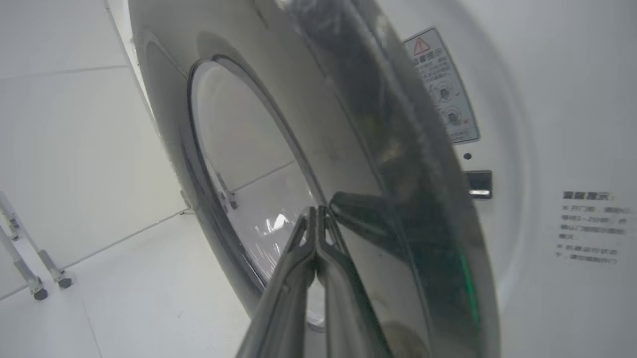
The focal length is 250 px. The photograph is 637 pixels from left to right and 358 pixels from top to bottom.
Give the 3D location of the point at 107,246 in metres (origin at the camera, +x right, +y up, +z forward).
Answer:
(-1.437, -0.483, 1.659)

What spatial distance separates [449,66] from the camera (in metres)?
0.15

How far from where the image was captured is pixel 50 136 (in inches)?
54.78

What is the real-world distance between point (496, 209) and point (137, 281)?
1.54 m

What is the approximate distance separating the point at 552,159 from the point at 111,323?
1.37 metres

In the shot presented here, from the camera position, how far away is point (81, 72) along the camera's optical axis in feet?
4.85

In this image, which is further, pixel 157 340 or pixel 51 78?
pixel 51 78

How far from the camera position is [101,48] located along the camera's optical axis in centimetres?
154.7

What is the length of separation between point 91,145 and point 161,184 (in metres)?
0.51

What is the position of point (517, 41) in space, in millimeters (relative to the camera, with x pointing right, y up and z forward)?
(103, 70, 120)

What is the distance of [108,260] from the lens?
156.1 cm

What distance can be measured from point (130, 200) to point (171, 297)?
3.530 feet

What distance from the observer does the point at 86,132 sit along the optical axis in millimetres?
1522

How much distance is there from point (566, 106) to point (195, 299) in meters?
1.18

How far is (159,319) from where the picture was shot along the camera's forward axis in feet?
2.97

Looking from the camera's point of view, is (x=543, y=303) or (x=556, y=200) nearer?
(x=556, y=200)

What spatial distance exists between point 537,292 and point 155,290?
1.37 m

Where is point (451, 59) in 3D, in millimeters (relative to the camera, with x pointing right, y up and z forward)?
(84, 72, 148)

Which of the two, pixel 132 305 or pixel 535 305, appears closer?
pixel 535 305

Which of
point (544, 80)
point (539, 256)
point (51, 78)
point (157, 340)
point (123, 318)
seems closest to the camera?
point (544, 80)

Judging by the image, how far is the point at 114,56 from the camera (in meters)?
1.60

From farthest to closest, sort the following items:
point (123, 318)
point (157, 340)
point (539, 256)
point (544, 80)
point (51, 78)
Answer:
point (51, 78), point (123, 318), point (157, 340), point (539, 256), point (544, 80)

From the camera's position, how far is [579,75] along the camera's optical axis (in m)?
0.11
